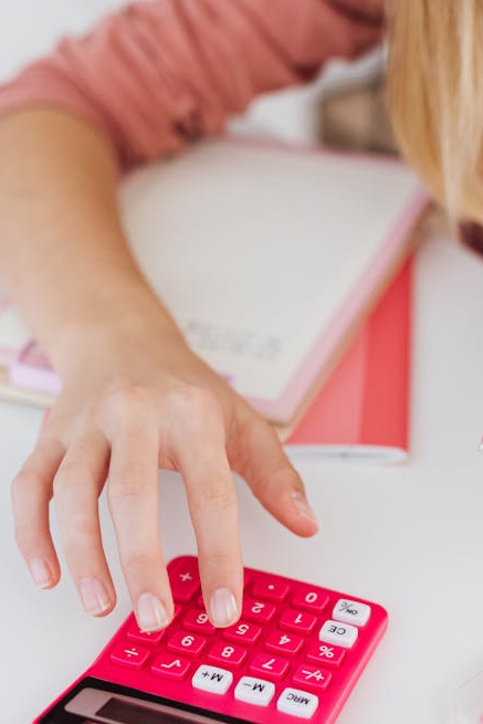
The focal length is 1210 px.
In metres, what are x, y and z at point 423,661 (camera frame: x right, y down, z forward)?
(0.07, 0.11, 0.45)

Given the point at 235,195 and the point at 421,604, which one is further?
the point at 235,195

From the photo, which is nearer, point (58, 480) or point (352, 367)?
point (58, 480)

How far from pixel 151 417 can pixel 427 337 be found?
0.66 ft

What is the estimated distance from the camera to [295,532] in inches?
20.0

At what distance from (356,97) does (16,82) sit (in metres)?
1.29

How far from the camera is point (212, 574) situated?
46cm

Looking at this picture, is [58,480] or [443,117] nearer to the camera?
[58,480]

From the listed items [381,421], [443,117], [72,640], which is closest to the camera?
[72,640]

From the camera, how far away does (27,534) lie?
1.63 feet

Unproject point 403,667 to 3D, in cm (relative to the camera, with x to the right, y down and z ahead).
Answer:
(6, 12, 45)

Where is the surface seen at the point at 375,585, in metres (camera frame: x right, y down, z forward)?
(0.05, 0.09, 0.49)

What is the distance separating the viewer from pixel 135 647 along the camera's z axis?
0.45 meters

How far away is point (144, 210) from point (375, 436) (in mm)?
268

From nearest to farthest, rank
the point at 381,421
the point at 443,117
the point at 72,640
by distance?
the point at 72,640 → the point at 381,421 → the point at 443,117

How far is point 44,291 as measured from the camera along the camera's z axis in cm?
65

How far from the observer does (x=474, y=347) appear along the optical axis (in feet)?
2.11

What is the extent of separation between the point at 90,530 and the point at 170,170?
393 mm

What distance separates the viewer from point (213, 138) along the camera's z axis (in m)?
0.86

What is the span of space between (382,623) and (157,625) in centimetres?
9

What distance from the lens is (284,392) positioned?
0.60m

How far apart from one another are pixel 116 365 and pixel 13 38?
535 mm

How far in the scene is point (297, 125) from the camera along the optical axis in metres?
2.20
